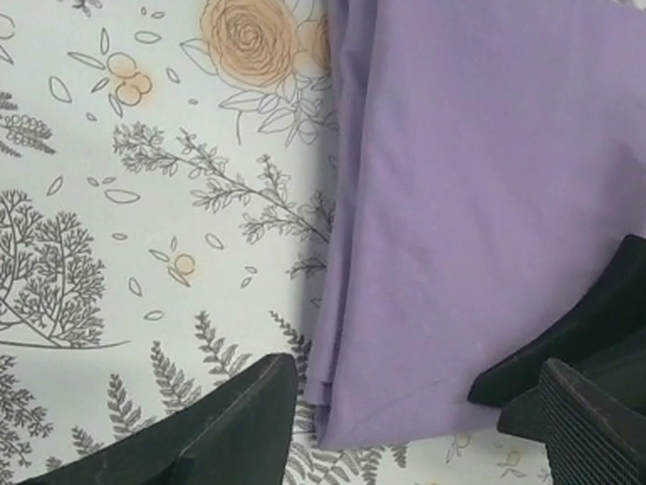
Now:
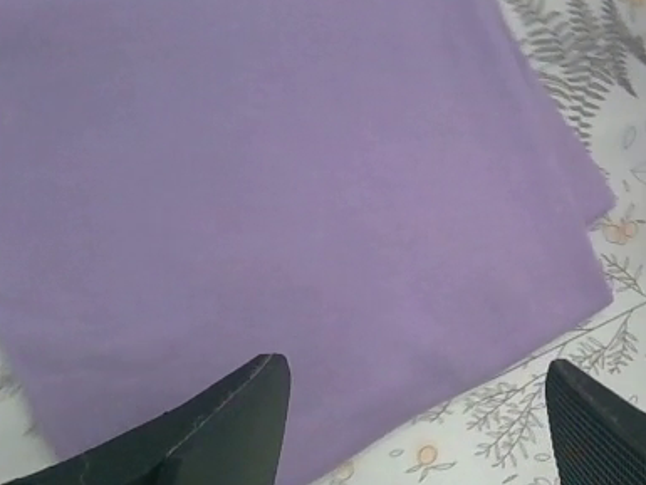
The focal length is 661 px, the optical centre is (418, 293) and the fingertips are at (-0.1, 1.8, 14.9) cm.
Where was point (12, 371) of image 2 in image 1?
[306, 216]
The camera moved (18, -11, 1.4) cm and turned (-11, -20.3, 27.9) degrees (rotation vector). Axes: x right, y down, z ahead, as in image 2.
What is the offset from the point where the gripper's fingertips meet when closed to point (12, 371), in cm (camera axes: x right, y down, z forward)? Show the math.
Match in image 1: (306, 216)
Lens distortion: small
Corrected for the turn = (306, 216) rotated by (11, 20.3, -27.9) degrees = (479, 95)
Disparity in x = 479 - 12 = 467 px
Pixels from centre = 479 - 418 = 61 px
Depth = (focal length * move right - pixels from centre * move ahead) / disparity = (661 * 18 - 61 * 1.4) / 467 = (11898 - 85.4) / 467 = 11812.6 / 467 = 25.3 cm
Right of the camera ≈ -15.7 cm
Down from the camera ≈ 3.1 cm
Offset = (right, down, depth) - fingertips = (-15.7, 3.1, 25.3) - (-0.1, 1.8, 14.9) = (-15.6, 1.3, 10.4) cm
Between the fingers? no
